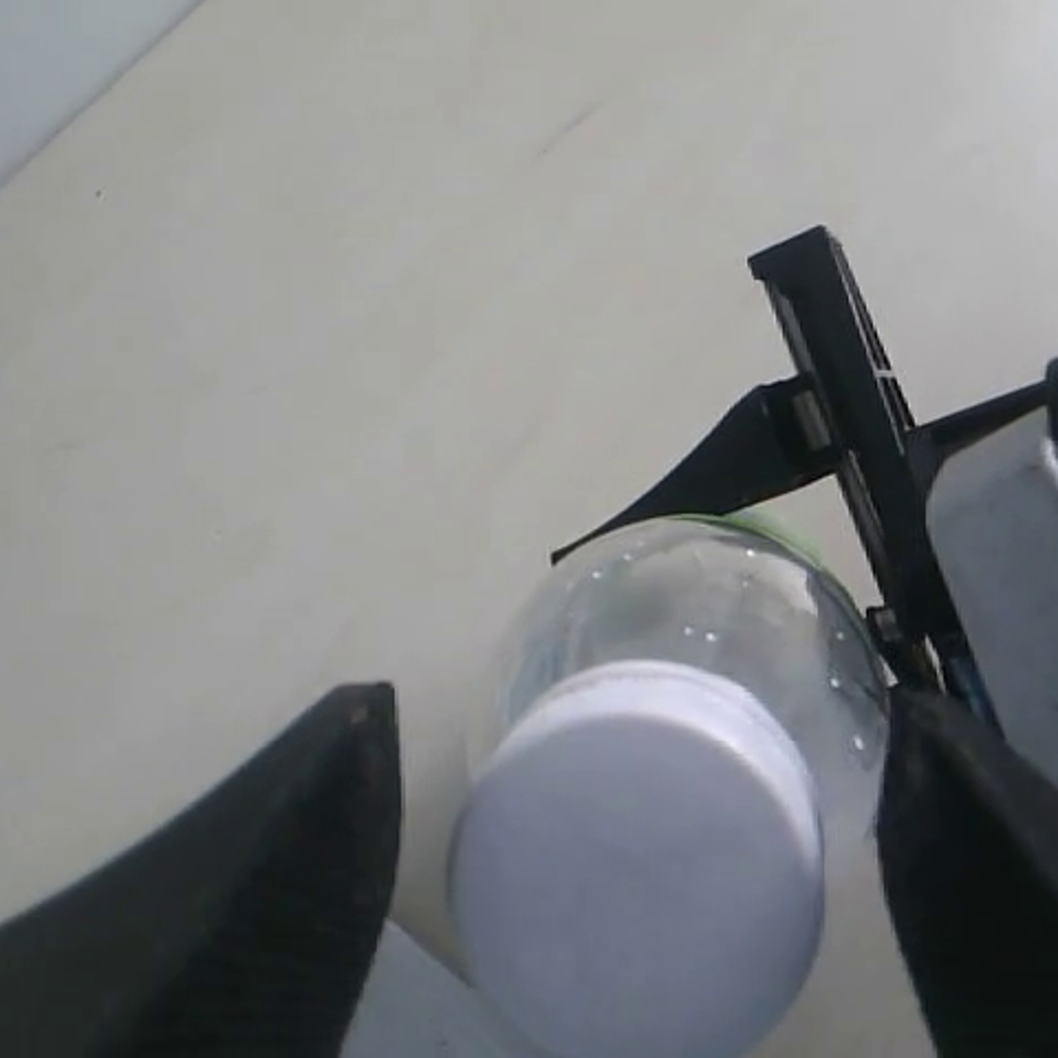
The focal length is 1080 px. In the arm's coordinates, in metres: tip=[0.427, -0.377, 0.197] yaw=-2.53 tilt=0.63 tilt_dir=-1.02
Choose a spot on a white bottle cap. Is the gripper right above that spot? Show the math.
White bottle cap: at (638, 858)
Spot straight below the gripper: (655, 768)
Offset right in the image ≈ -0.002 m
Offset up in the image ≈ -0.008 m
Image right, in the arm's axes = (cos(yaw), sin(yaw)) = (cos(-2.53), sin(-2.53)) = (-0.819, -0.574)
Image up, in the arm's axes = (-sin(yaw), cos(yaw)) = (0.574, -0.819)
Move = offset right × image right + offset up × image up = -0.002 × (-0.819, -0.574) + (-0.008) × (0.574, -0.819) = (-0.003, 0.008) m
Goal = tip + move = (0.427, -0.377) + (-0.003, 0.008) = (0.424, -0.369) m
Distance to move = √((-0.003)² + 0.008²) = 0.009 m
Lined up (within 0.02 m)? 0.009 < 0.02, so yes
